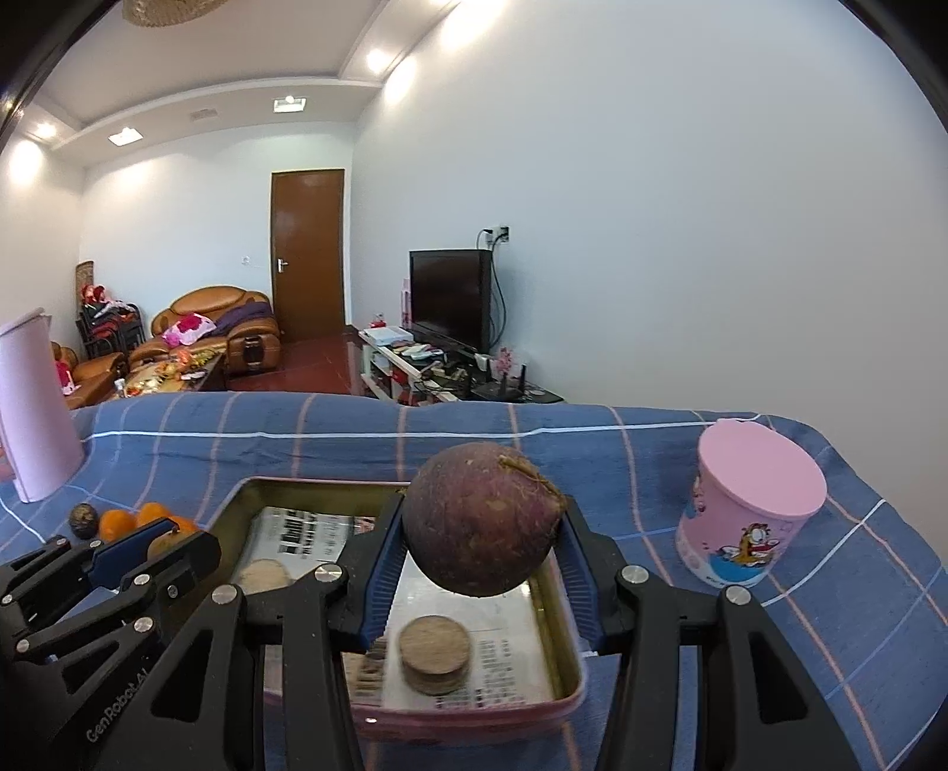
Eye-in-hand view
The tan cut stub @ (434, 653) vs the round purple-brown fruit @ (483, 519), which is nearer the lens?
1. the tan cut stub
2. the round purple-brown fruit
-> 2
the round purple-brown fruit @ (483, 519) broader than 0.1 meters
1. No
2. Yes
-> 1
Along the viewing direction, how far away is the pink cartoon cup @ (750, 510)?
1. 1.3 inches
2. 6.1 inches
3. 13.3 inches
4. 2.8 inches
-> 2
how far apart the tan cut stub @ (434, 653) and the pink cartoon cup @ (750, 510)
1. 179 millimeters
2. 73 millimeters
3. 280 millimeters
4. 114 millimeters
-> 1
